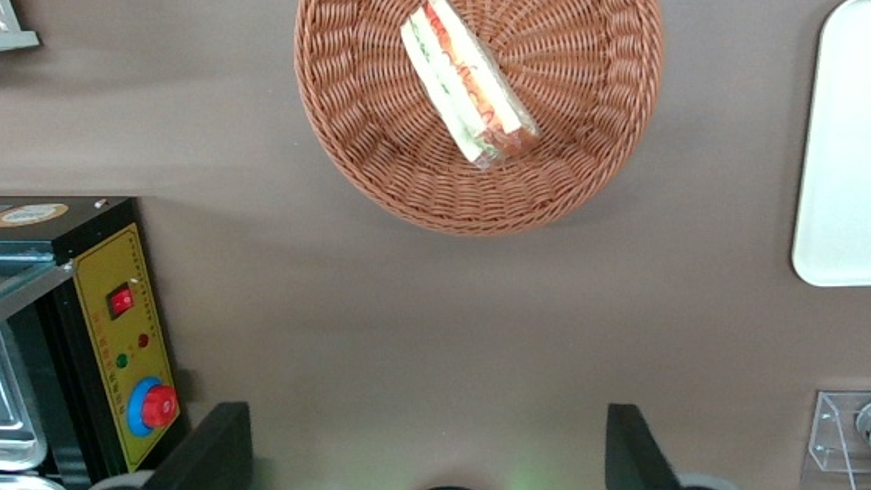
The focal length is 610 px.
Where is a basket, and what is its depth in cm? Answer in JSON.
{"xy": [615, 136], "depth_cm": 50.3}
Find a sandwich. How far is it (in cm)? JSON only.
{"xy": [467, 78], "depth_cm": 44.9}
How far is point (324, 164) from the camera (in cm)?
57.9
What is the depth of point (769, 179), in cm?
55.6
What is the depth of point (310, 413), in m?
0.69
